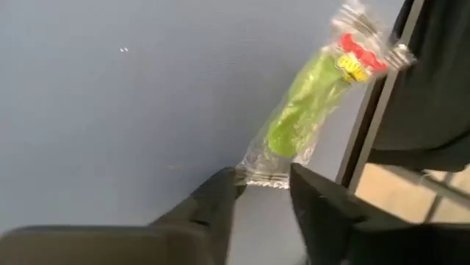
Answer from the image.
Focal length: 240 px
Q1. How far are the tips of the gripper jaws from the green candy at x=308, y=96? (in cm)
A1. It measures 4.2 cm.

